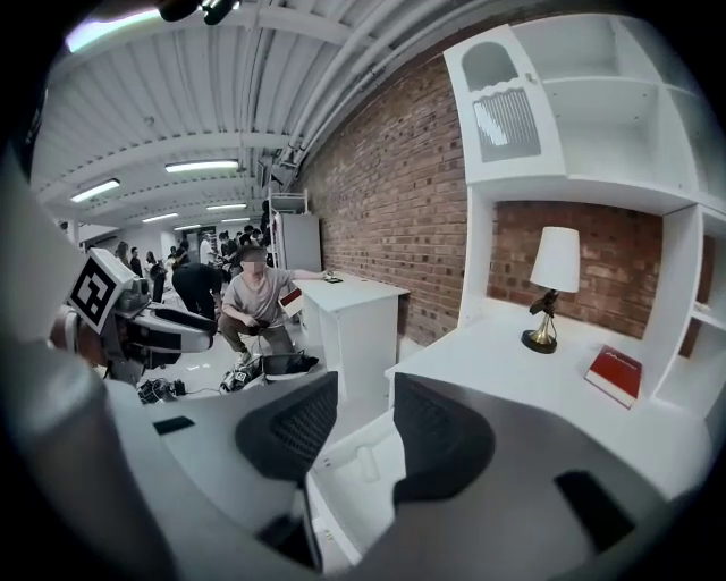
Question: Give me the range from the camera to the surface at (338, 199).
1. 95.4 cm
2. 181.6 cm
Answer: 2. 181.6 cm

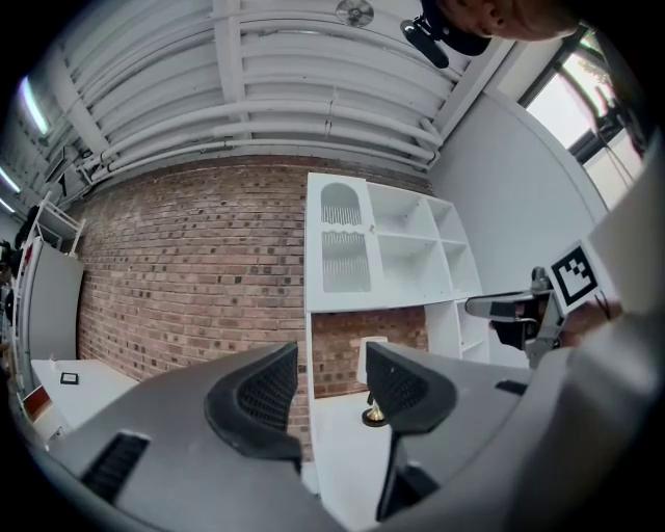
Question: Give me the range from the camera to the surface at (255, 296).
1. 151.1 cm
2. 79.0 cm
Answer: 2. 79.0 cm

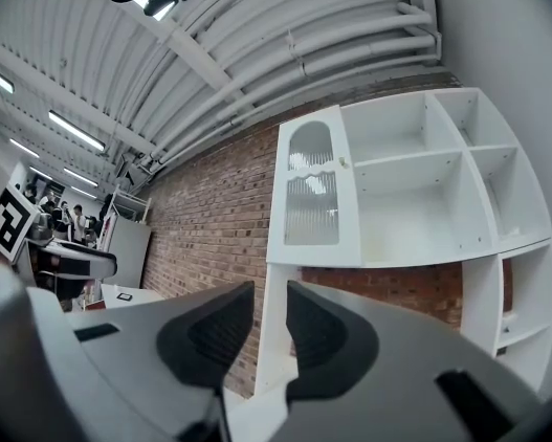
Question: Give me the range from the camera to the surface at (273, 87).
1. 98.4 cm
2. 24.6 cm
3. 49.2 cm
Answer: 1. 98.4 cm

